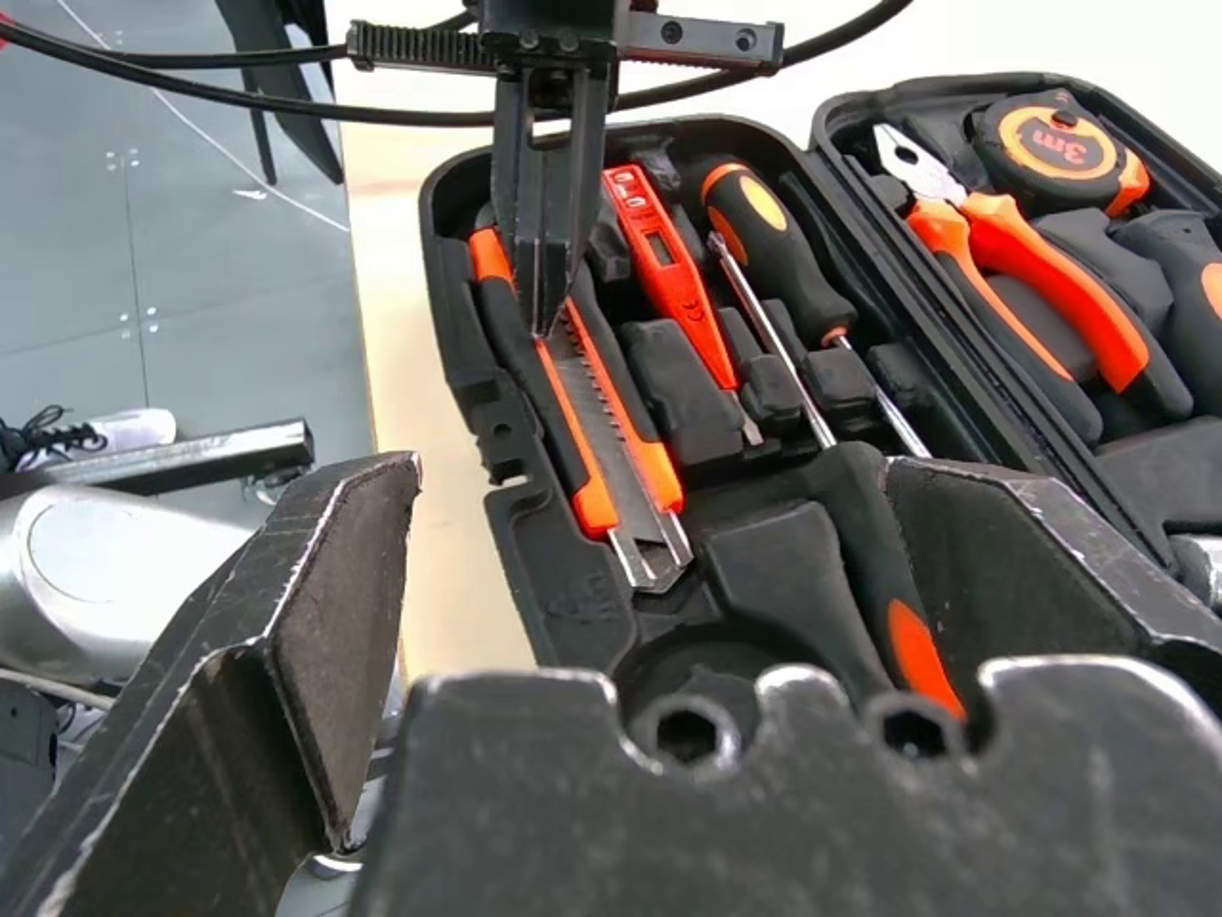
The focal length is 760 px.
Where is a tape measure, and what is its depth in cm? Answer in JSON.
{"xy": [1045, 151], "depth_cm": 28.1}
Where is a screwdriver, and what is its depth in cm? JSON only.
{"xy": [760, 234], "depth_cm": 25.4}
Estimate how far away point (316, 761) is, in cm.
6.4
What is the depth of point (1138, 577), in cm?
6.4
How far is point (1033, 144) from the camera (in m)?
0.284
